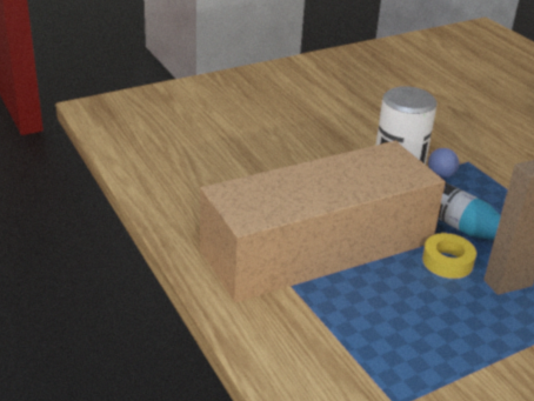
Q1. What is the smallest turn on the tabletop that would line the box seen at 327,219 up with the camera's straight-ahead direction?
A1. Roughly 61°

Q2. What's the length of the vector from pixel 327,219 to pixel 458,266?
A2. Roughly 16.3 cm

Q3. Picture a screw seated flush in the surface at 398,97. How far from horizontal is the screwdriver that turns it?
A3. Roughly 90°

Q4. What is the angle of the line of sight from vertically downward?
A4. Roughly 54°

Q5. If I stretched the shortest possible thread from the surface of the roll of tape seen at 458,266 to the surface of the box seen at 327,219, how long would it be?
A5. Roughly 0.6 cm

